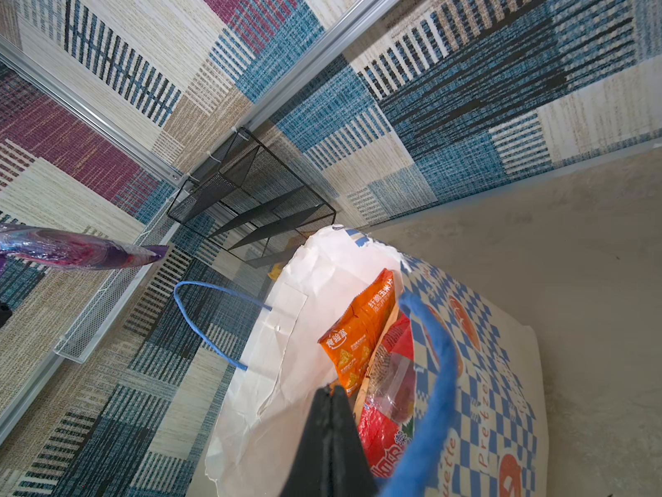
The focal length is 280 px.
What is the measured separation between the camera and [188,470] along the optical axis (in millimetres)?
775

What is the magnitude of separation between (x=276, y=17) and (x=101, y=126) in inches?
24.17

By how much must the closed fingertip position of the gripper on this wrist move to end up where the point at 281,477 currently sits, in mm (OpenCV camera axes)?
(-44, 152, 169)

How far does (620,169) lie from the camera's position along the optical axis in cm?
41.5

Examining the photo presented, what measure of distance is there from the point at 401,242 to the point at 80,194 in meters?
0.815

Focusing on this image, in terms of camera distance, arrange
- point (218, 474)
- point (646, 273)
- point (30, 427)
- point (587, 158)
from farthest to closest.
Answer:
1. point (30, 427)
2. point (587, 158)
3. point (646, 273)
4. point (218, 474)

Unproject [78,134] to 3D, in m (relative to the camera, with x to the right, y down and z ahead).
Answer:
(-0.661, -0.279, 0.723)

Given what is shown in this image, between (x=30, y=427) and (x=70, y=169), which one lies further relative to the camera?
(x=70, y=169)

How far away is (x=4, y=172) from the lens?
0.616 metres

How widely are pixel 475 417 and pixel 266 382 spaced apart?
23.8 cm

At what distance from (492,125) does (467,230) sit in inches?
6.98

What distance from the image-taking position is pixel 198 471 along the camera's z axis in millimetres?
769

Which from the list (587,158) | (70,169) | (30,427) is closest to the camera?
(587,158)

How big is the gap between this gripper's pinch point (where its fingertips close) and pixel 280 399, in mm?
262

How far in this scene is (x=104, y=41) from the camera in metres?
0.552

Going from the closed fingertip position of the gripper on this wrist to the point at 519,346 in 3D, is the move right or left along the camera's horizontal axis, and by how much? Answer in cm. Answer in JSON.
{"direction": "right", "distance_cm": 19.7}

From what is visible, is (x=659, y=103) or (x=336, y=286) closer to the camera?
(x=336, y=286)

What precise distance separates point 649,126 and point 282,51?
1.912ft

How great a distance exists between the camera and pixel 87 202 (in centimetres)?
71.5

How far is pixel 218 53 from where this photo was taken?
0.514m

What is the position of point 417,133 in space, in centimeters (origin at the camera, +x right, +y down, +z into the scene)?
(16.7, -20.9, 54.1)

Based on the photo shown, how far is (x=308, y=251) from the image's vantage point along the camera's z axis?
37.7 centimetres

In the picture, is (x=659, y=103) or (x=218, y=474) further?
(x=659, y=103)

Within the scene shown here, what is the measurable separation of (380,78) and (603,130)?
1.177 ft

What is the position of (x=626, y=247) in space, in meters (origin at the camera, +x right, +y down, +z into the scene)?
(0.380, -0.001, 0.362)

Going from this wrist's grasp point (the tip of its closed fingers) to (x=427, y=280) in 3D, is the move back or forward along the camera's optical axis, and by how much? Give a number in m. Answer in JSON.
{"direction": "forward", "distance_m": 0.133}

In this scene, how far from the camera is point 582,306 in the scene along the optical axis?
0.360 meters
